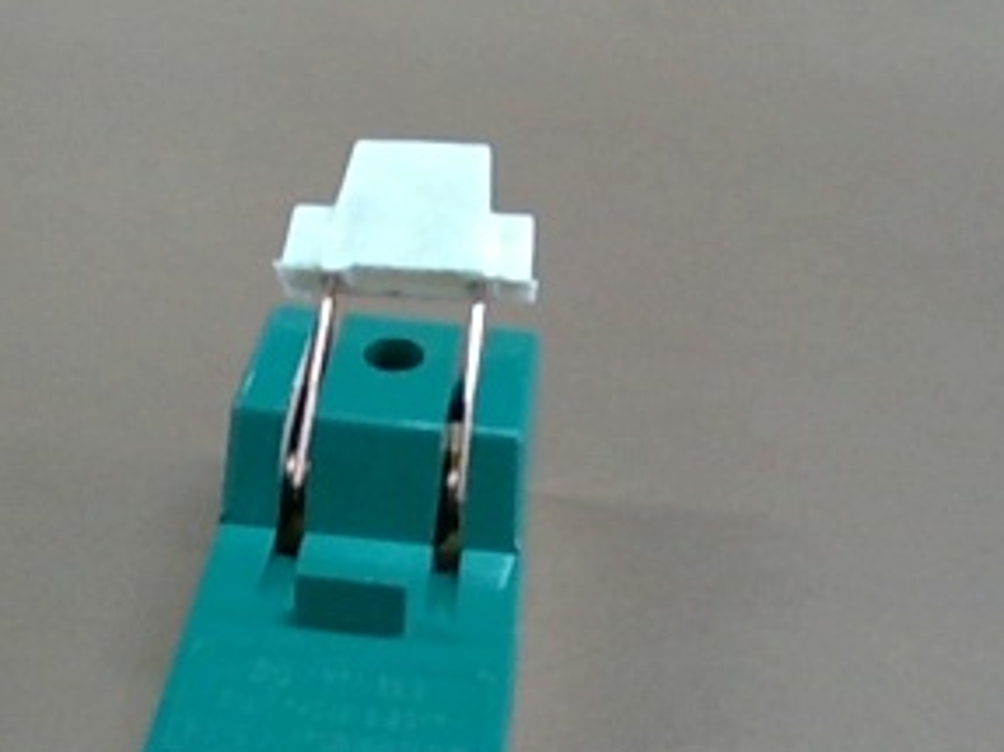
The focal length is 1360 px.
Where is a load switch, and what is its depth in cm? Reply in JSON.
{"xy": [341, 746], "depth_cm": 16.2}
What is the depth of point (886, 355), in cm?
29.0
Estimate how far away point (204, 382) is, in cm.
26.9
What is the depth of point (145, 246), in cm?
30.8
